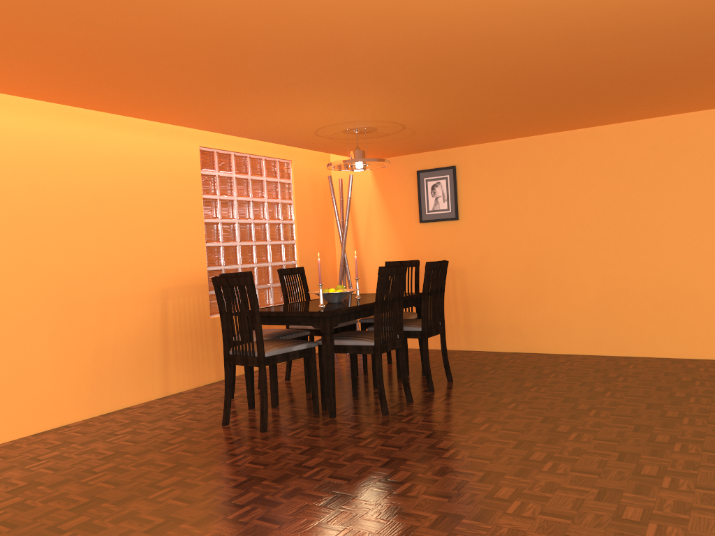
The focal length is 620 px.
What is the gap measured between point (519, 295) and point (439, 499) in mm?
3035

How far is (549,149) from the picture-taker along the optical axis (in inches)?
189

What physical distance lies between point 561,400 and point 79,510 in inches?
95.9

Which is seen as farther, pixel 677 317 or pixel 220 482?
pixel 677 317

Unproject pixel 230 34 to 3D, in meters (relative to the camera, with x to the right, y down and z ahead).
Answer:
(-0.47, -0.86, 2.29)

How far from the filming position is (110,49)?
2.37 metres

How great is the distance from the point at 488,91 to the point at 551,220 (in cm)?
175

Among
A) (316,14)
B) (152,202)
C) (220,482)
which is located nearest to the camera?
(316,14)

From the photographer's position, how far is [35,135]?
3.43 metres

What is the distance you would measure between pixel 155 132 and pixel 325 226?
6.58ft

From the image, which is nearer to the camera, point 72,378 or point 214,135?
point 72,378

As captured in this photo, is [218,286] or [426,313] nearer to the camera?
[218,286]

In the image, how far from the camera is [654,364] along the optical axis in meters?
4.23

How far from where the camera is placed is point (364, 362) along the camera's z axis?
177 inches

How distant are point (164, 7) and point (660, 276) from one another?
381 centimetres

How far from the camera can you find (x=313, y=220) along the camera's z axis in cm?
562

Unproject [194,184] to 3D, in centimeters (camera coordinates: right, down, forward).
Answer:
(-116, -59, 441)

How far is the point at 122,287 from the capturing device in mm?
3874

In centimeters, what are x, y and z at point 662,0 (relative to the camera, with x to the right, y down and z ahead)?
(109, -95, 220)

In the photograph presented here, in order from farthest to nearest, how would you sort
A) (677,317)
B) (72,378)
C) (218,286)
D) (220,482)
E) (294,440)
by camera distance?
(677,317) → (72,378) → (218,286) → (294,440) → (220,482)

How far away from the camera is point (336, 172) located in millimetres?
5853

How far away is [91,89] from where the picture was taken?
114 inches

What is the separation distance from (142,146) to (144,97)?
1.03 meters
